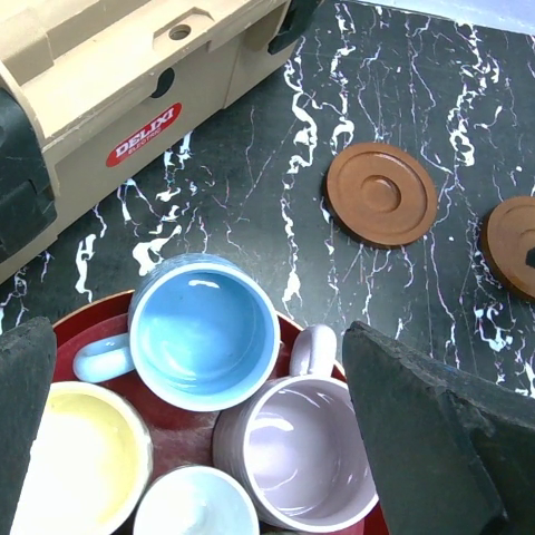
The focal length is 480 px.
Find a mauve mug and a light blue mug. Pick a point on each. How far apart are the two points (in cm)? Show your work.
Mauve mug: at (288, 437), depth ≈ 35.3 cm
Light blue mug: at (198, 346), depth ≈ 35.8 cm
Difference in the image plane ≈ 9.3 cm
Depth difference = 35.8 - 35.3 = 0.5 cm
Total distance = sqrt(difference in the image plane^2 + depth difference^2) = sqrt(9.3^2 + 0.5^2) = 9.3 cm
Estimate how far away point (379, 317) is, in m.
0.419
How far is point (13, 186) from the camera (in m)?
0.237
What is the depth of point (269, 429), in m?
0.355
